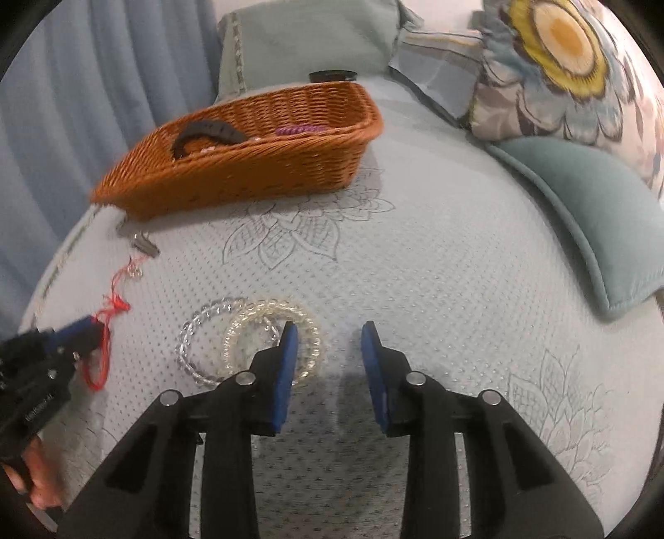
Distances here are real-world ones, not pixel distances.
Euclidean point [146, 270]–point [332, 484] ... 20.1cm
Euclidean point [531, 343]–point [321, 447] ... 13.2cm
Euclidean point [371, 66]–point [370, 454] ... 113.2cm
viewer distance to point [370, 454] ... 8.9cm
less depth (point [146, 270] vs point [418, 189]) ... point [146, 270]
